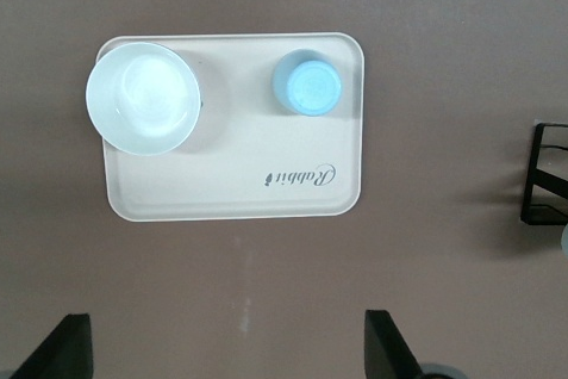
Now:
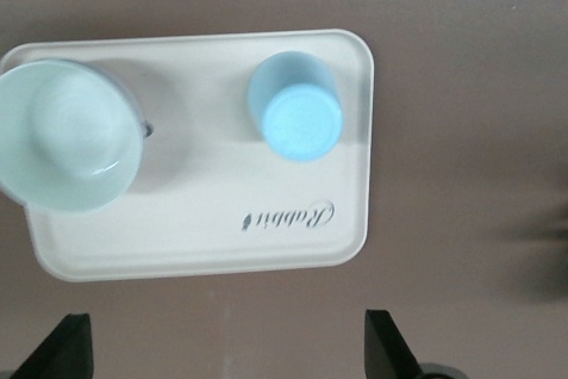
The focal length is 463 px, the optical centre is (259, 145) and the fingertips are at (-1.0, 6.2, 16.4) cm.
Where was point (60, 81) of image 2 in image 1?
[142, 63]
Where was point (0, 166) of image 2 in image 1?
[97, 121]
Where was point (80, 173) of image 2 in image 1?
[148, 132]
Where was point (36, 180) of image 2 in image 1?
[118, 132]
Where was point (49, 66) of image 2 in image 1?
[140, 48]
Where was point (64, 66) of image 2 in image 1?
[151, 47]
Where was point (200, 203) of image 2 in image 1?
[234, 162]
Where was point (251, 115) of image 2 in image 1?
[275, 94]
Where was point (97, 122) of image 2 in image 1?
[164, 95]
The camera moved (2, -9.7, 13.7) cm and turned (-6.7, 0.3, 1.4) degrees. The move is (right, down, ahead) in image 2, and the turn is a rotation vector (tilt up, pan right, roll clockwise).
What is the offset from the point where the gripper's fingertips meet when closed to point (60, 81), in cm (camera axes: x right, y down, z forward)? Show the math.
Match in image 1: (142, 63)
Lens distortion: small
Without the rotation = (142, 63) rotated by (6.7, -0.3, -1.4) degrees = (133, 9)
Parallax in x = 133 − 60 = 73 px
Pixels from centre = 133 − 259 = -126 px
Depth = (focal length × move right − pixels from centre × move ahead) ÷ parallax = (463 × 2 − (-126) × 13.7) ÷ 73 = (926 − (-1726.2)) ÷ 73 = 2652.2 ÷ 73 = 36.3 cm
Right of the camera ≈ -15.8 cm
Down from the camera ≈ -5.1 cm
Offset = (right, down, depth) − fingertips = (-15.8, -5.1, 36.3) − (-1.0, 6.2, 16.4) = (-14.8, -11.3, 19.9) cm
Would closing now pinch that exact spot? no
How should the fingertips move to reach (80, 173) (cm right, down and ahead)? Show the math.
Match in image 1: (148, 132)
Lens distortion: small
Without the rotation = (148, 132) rotated by (6.7, -0.3, -1.4) degrees = (143, 80)
Parallax in y = 80 − 173 = -93 px
Pixels from centre = 80 − 145 = -65 px
Depth = (focal length × move down − pixels from centre × move ahead) ÷ parallax = (463 × (-9.7) − (-65) × 13.7) ÷ (-93) = (-4491.1 − (-890.5)) ÷ (-93) = -3600.6 ÷ (-93) = 38.7 cm
Right of the camera = (x − centre x) × depth ÷ focal length = (80 − 259) × 38.7 ÷ 463 = -15.0 cm
Down from the camera = (y − centre y) × depth ÷ focal length = (173 − 145) × 38.7 ÷ 463 = 2.3 cm
Offset = (right, down, depth) − fingertips = (-15.0, 2.3, 38.7) − (-1.0, 6.2, 16.4) = (-14.0, -3.9, 22.3) cm
Would closing now pinch that exact spot? no
